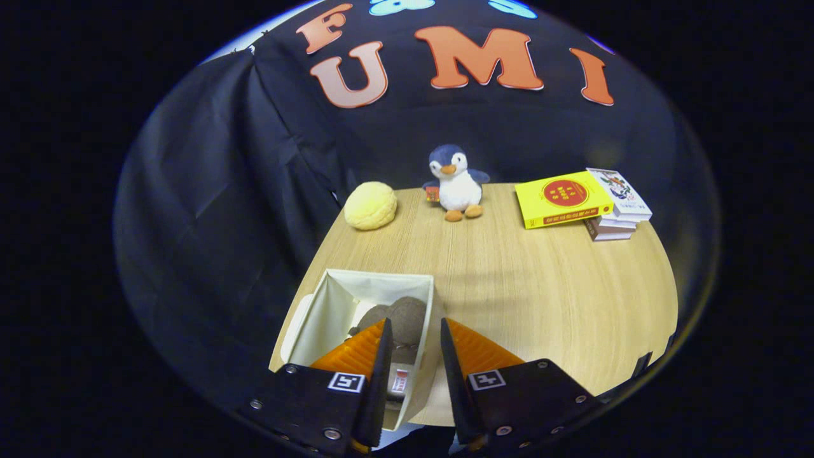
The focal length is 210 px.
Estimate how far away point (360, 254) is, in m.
0.563
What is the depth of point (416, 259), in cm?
50.6
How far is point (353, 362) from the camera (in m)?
0.087
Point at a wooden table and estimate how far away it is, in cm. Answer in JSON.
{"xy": [540, 299], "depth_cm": 35.4}
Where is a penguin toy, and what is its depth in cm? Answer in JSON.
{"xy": [455, 184], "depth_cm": 50.8}
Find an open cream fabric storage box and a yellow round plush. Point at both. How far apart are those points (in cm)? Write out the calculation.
Open cream fabric storage box: at (337, 299), depth: about 36.2 cm
Yellow round plush: at (371, 205), depth: about 56.0 cm
Offset across the image: about 23.8 cm
Depth offset = 56.0 - 36.2 = 19.8 cm
Straight-line distance = sqrt(offset across the image^2 + depth offset^2) = sqrt(23.8^2 + 19.8^2) = 31.0 cm
